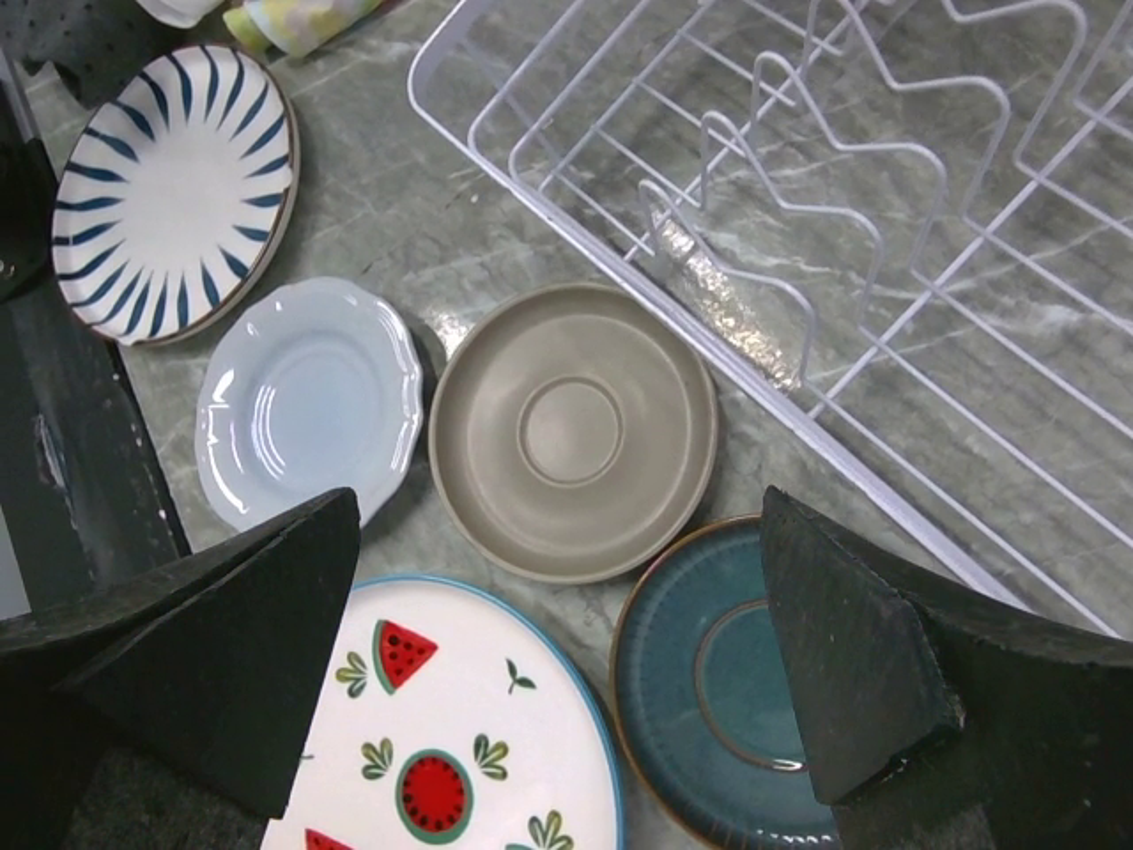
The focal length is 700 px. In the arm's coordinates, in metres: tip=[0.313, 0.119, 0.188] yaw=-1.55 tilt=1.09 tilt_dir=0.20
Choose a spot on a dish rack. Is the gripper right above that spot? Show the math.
Dish rack: at (868, 199)
Where the gripper would land: (691, 530)
Gap right in the picture ≈ 0.083 m
Gap up in the picture ≈ 0.149 m
Picture right, in the arm's axes = (cos(yaw), sin(yaw)) = (cos(-1.55), sin(-1.55)) = (0.021, -1.000)
Picture up, in the arm's axes = (-sin(yaw), cos(yaw)) = (1.000, 0.021)
Move = gap right · picture right + gap up · picture up = 0.083 · (0.021, -1.000) + 0.149 · (1.000, 0.021) = (0.151, -0.080) m
Goal = tip + move = (0.313, 0.119) + (0.151, -0.080) = (0.464, 0.039) m
Length of the move = √(0.151² + (-0.080)²) = 0.171 m
Lined up (within 0.02 m)? 0.171 ≥ 0.02, so no
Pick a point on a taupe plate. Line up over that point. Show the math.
Taupe plate: at (572, 425)
Where the gripper would land: (691, 530)
Gap right in the picture ≈ -0.058 m
Gap up in the picture ≈ 0.051 m
Picture right, in the arm's axes = (cos(yaw), sin(yaw)) = (cos(-1.55), sin(-1.55)) = (0.021, -1.000)
Picture up, in the arm's axes = (-sin(yaw), cos(yaw)) = (1.000, 0.021)
Move = gap right · picture right + gap up · picture up = -0.058 · (0.021, -1.000) + 0.051 · (1.000, 0.021) = (0.050, 0.059) m
Goal = tip + move = (0.313, 0.119) + (0.050, 0.059) = (0.363, 0.178) m
Length of the move = √(0.050² + 0.059²) = 0.077 m
Lined up before the move (within 0.02 m)? 0.077 ≥ 0.02, so no
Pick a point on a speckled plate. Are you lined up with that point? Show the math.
Speckled plate: at (701, 698)
Where the gripper would land: (691, 530)
Gap right in the picture ≈ 0.002 m
Gap up in the picture ≈ -0.071 m
Picture right, in the arm's axes = (cos(yaw), sin(yaw)) = (cos(-1.55), sin(-1.55)) = (0.021, -1.000)
Picture up, in the arm's axes = (-sin(yaw), cos(yaw)) = (1.000, 0.021)
Move = gap right · picture right + gap up · picture up = 0.002 · (0.021, -1.000) + (-0.071) · (1.000, 0.021) = (-0.071, -0.003) m
Goal = tip + move = (0.313, 0.119) + (-0.071, -0.003) = (0.242, 0.116) m
Length of the move = √((-0.071)² + (-0.003)²) = 0.071 m
Lined up (within 0.02 m)? 0.071 ≥ 0.02, so no
